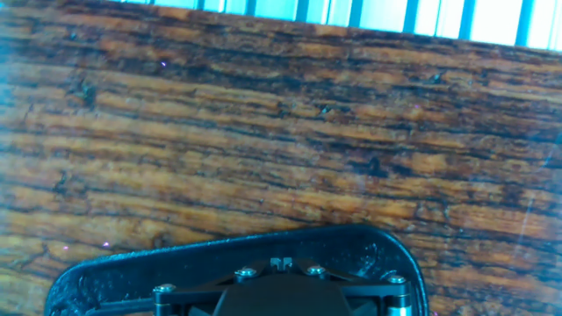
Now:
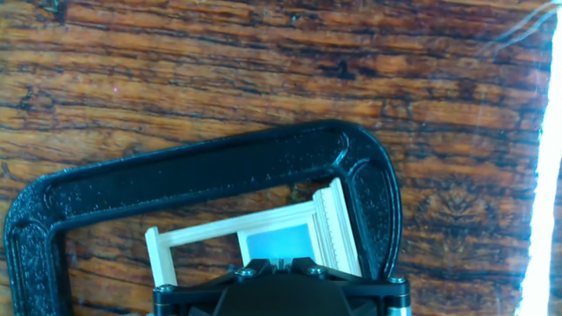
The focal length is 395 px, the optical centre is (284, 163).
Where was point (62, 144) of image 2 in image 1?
[96, 229]
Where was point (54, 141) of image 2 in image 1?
[87, 226]
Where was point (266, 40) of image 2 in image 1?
[294, 133]
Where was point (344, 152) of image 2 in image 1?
[372, 261]
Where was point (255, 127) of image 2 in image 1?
[281, 222]
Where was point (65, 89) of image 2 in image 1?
[96, 176]
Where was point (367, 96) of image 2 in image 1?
[400, 196]
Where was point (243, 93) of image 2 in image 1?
[269, 187]
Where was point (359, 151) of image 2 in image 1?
[388, 262]
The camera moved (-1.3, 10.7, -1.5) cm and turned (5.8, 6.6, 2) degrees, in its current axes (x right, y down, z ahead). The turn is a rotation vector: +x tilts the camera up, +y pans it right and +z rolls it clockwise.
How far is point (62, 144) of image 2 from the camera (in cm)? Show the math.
Match in image 1: (96, 229)
Lens distortion: small
Corrected for the turn = (96, 229) rotated by (-5.8, -6.6, -2) degrees = (35, 285)
Shift in y = 285 - 144 = 141 px
Pixels from centre = 285 - 163 = 122 px
Depth = (focal length · move down - pixels from centre · move ahead) / shift = (395 · 10.7 - 122 · (-1.5)) / 141 = (4226.5 - (-183)) / 141 = 4409.5 / 141 = 31.3 cm
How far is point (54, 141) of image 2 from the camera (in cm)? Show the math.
Match in image 1: (87, 226)
Lens distortion: small
Corrected for the turn = (87, 226) rotated by (-5.8, -6.6, -2) degrees = (24, 282)
Shift in y = 282 - 141 = 141 px
Pixels from centre = 282 - 163 = 119 px
Depth = (focal length · move down - pixels from centre · move ahead) / shift = (395 · 10.7 - 119 · (-1.5)) / 141 = (4226.5 - (-178.5)) / 141 = 4405 / 141 = 31.2 cm
